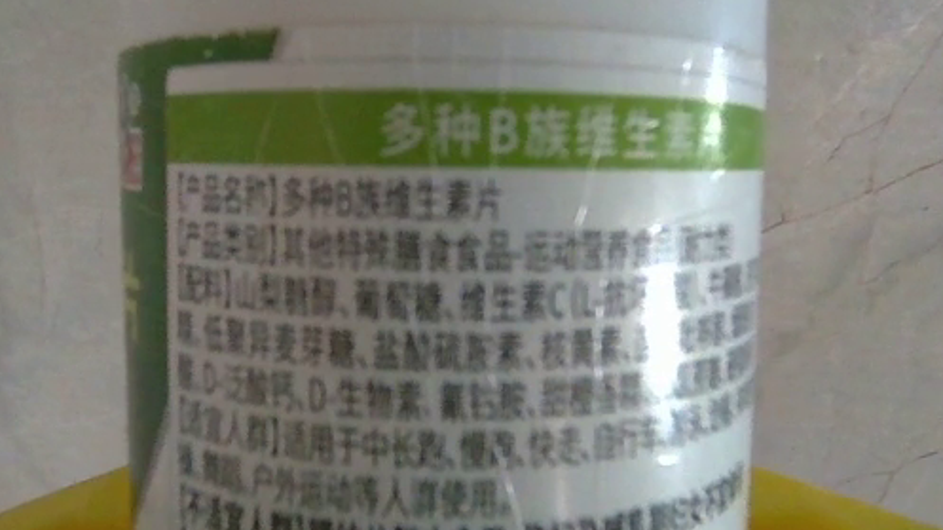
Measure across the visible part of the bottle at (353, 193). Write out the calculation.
Actual size ≈ 4.7 cm
Endpoints: (124, 193), (759, 193)
Size in pixels = 759 - 124 = 635 px
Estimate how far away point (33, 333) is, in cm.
19.1
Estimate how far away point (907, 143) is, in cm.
12.0
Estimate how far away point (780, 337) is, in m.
0.150
